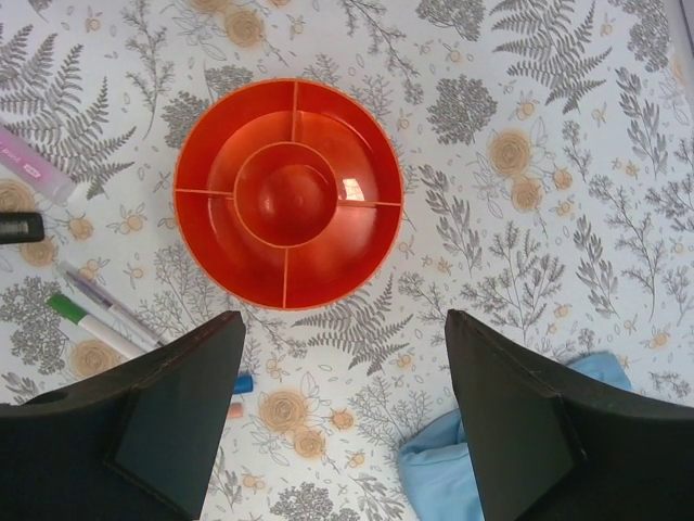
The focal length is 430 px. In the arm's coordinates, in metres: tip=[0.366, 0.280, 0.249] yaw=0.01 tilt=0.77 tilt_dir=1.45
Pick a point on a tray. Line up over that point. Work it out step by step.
Tray: at (316, 263)
Where the gripper would land: (317, 261)
Offset right in the image: about -0.001 m
Offset up in the image: about -0.001 m
Image right, in the arm's axes = (cos(yaw), sin(yaw)) = (cos(0.01), sin(0.01)) = (1.000, 0.010)
Image up, in the arm's axes = (-sin(yaw), cos(yaw)) = (-0.010, 1.000)
Move = offset right * image right + offset up * image up = -0.001 * (1.000, 0.010) + (-0.001) * (-0.010, 1.000) = (-0.001, -0.001) m
Target = tip + move = (0.366, 0.280) + (-0.001, -0.001) = (0.365, 0.279) m
Length of the move = sqrt((-0.001)^2 + (-0.001)^2) = 0.001 m
Lined up before moving (within 0.02 m)? 0.001 < 0.02, so yes
